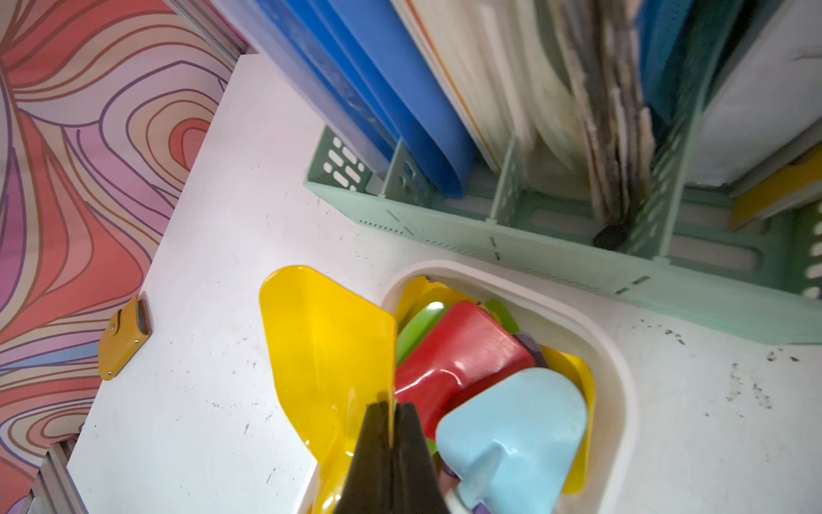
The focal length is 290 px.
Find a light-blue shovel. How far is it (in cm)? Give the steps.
Pixel: (509, 437)
Edges: (436, 440), (581, 440)
Size in the image = 581 - 436 = 145 px
Actual size ~ 8.4 cm
Distance from the camera = focal length * actual size / size in the image = 290 * 8.4 / 145 = 16.8 cm
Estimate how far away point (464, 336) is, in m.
0.194
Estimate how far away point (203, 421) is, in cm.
35.5
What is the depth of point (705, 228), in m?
0.198
